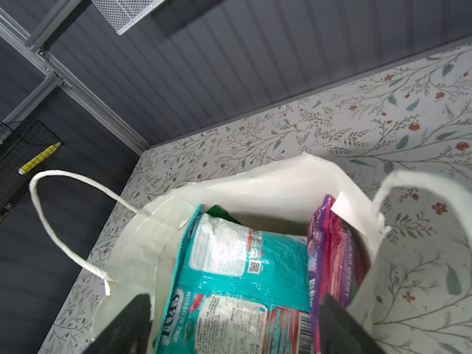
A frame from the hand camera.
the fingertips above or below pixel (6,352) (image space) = above
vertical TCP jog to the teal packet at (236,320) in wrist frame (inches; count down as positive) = 4.4
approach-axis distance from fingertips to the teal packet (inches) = 2.6
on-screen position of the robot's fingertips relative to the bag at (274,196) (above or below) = below
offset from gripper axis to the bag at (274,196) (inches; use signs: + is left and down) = -1.6, 1.5
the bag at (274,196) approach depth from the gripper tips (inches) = 5.3
